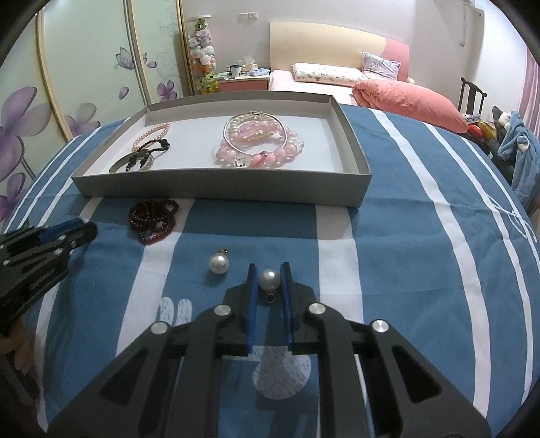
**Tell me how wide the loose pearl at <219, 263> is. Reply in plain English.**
The breadth of the loose pearl at <219, 263> is about 1.3 cm.

